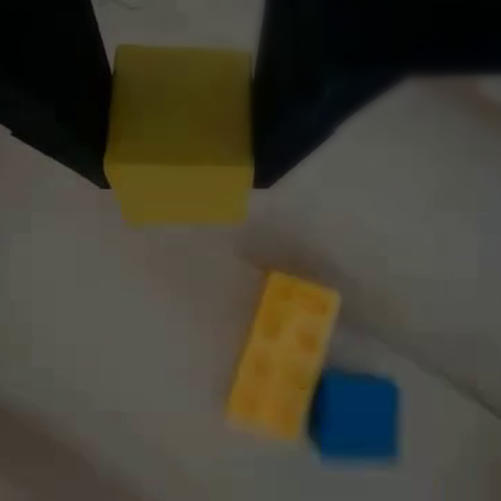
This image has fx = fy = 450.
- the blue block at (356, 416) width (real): 35 millimetres
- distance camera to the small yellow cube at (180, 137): 87 millimetres
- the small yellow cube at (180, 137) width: 28 millimetres
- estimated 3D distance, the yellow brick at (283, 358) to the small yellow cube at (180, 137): 123 millimetres
